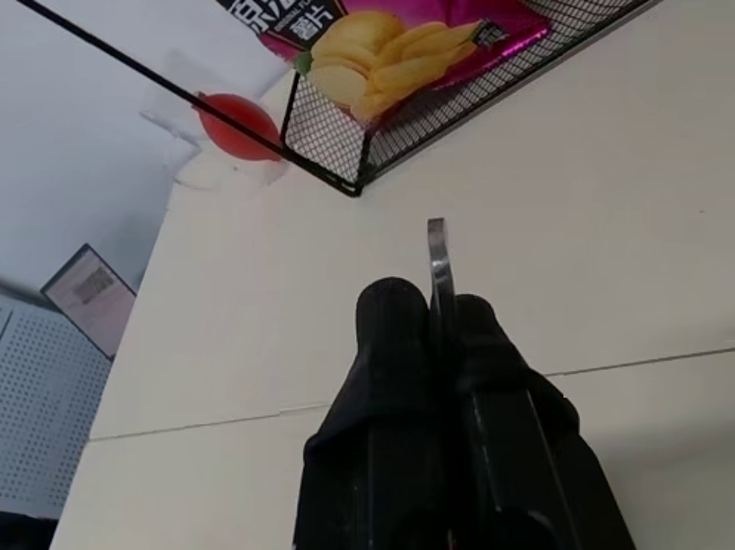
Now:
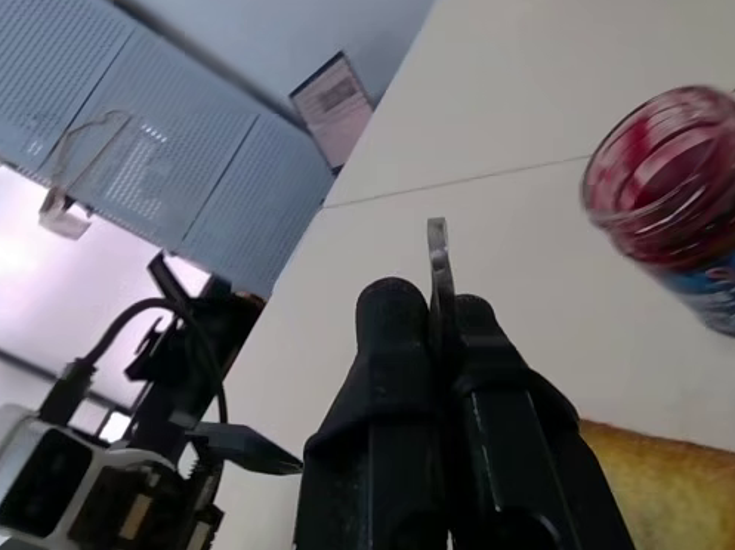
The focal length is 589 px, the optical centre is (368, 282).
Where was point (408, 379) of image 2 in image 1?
on the gripper
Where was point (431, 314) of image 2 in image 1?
on the gripper
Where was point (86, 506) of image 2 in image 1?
out of view
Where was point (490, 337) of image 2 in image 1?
on the gripper
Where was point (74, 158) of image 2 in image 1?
out of view
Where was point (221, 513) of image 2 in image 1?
out of view
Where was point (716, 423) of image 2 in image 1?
out of view
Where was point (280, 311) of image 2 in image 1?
out of view
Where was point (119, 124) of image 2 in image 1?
out of view
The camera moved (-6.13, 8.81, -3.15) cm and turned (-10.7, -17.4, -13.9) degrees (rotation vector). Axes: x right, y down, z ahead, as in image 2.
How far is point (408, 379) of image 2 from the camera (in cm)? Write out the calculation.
Same point in image 1: it moves with the camera, so can't triangulate
Depth ≈ 7.0 cm
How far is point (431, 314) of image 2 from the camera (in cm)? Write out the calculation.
Same point in image 1: it moves with the camera, so can't triangulate
Depth ≈ 8.9 cm
